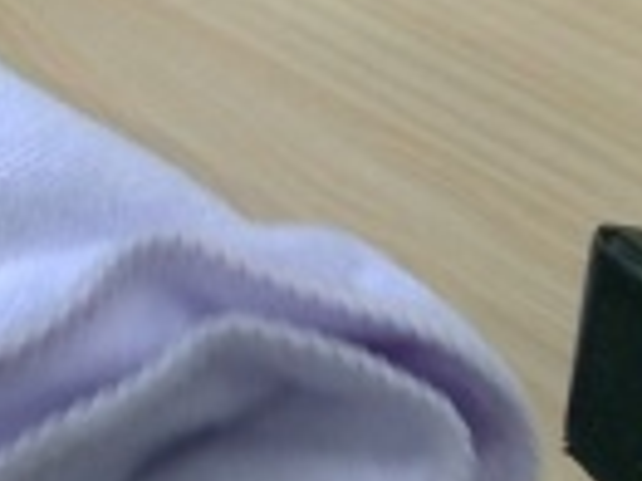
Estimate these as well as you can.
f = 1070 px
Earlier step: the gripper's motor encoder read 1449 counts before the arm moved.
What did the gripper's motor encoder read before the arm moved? 1449 counts
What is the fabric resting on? A light wood-grain surface
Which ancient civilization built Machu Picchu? The Inca
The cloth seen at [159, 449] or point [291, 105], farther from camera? point [291, 105]
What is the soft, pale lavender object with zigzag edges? It is a folded piece of cloth.
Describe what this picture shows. A pale purple cloth with zigzag-cut edges lies in folds on a light wood-grain surface, with a dark object at the right edge.
